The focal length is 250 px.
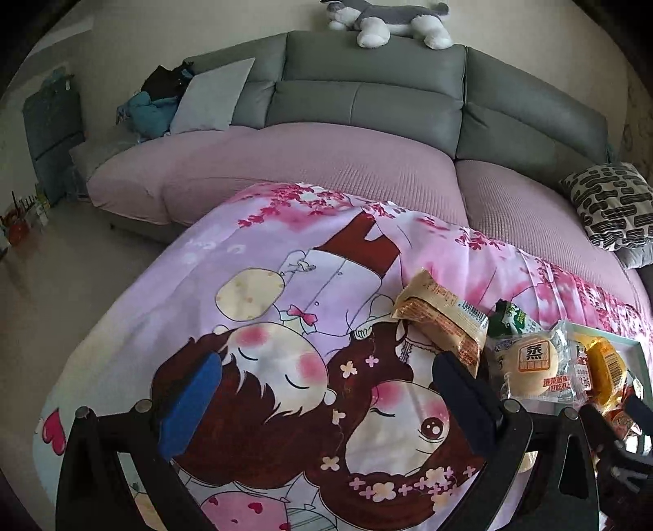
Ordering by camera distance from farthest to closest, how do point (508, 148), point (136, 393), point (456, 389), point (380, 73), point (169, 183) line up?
point (380, 73), point (508, 148), point (169, 183), point (136, 393), point (456, 389)

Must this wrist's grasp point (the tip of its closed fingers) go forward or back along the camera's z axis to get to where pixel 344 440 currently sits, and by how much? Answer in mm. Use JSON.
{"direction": "forward", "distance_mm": 22}

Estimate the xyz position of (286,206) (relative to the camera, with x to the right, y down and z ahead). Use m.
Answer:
(-0.055, -0.107, 0.344)

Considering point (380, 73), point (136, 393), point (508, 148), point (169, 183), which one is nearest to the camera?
point (136, 393)

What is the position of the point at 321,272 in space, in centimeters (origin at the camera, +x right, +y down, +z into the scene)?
(-0.4, -0.9, 25.0)

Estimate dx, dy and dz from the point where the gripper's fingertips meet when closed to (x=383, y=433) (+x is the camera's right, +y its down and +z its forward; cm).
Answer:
(4.3, 7.7, 2.6)

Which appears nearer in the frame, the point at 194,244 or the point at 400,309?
the point at 400,309

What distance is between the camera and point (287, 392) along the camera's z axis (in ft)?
0.57

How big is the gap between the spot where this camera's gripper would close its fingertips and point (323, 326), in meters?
0.08

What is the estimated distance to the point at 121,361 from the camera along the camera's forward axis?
0.549 ft

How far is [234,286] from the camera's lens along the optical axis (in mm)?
234

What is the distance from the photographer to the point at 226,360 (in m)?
0.18

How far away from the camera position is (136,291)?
0.22 metres

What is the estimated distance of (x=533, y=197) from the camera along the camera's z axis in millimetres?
479

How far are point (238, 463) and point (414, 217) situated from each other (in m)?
0.36

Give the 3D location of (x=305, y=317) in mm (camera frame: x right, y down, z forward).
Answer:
(-17, 31, 215)

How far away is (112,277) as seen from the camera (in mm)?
836

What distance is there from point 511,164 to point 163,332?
3.425 ft

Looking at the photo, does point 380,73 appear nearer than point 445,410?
No

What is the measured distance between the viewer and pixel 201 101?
828 millimetres

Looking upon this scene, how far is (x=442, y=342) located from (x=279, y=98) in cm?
110.3

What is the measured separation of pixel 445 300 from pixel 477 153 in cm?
82.6

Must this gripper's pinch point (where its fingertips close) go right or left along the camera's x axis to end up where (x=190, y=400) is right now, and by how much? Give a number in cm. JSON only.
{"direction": "left", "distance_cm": 4.8}

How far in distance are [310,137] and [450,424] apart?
0.75m

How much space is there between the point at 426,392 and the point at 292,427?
0.357ft

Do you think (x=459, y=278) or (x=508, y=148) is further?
(x=508, y=148)

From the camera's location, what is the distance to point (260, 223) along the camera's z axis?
312 millimetres
